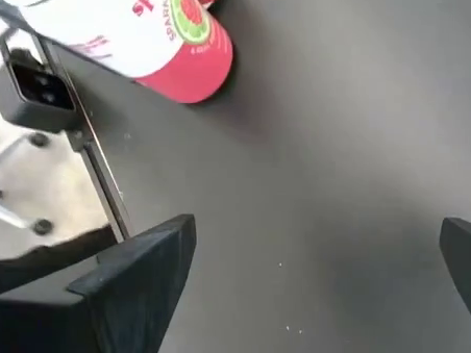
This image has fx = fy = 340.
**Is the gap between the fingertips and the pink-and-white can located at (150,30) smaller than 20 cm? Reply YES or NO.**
YES.

